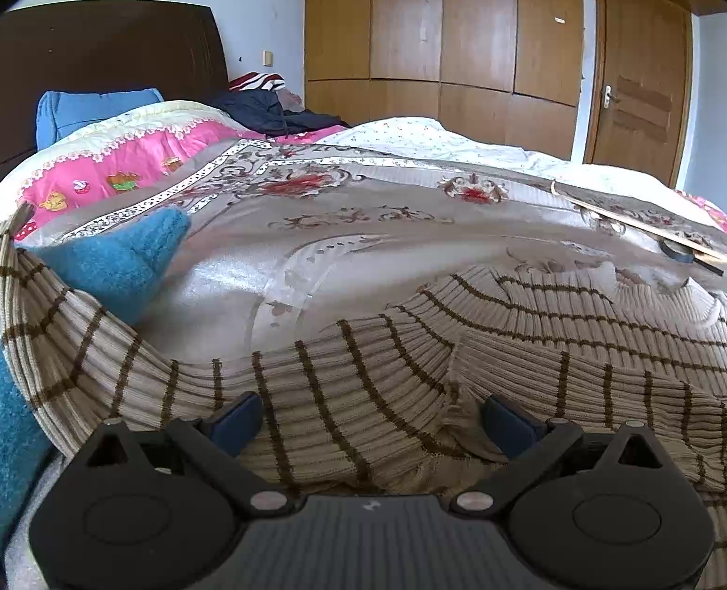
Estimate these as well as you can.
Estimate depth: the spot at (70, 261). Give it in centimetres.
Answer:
Depth: 14.9 cm.
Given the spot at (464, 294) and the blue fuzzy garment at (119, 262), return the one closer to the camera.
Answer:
The blue fuzzy garment at (119, 262) is the nearer one.
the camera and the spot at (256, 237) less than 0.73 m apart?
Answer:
yep
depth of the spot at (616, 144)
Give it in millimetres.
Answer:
I'd say 1944 mm.
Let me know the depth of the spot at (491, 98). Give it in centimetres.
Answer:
Depth: 169.3 cm.
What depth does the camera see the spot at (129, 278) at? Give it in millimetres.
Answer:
The depth is 172 mm.
